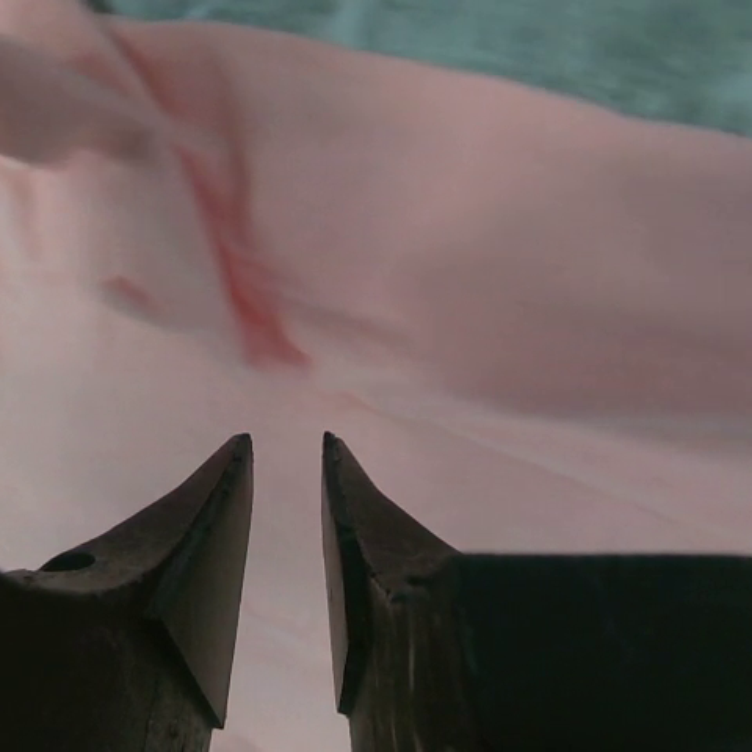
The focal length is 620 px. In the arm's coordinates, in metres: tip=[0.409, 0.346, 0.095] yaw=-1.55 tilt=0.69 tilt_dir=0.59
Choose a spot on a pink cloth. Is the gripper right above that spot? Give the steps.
Pink cloth: at (177, 235)
Where the gripper would land: (383, 365)
Gap right in the image ≈ -0.081 m
Gap up in the image ≈ 0.042 m
Image right, in the arm's axes = (cos(yaw), sin(yaw)) = (cos(-1.55), sin(-1.55)) = (0.021, -1.000)
Image up, in the arm's axes = (-sin(yaw), cos(yaw)) = (1.000, 0.021)
Move = gap right × image right + gap up × image up = -0.081 × (0.021, -1.000) + 0.042 × (1.000, 0.021) = (0.040, 0.082) m
Target = tip + move = (0.409, 0.346) + (0.040, 0.082) = (0.449, 0.428) m
Length of the move = √(0.040² + 0.082²) = 0.091 m
Lined up (within 0.02 m)? 0.091 ≥ 0.02, so no
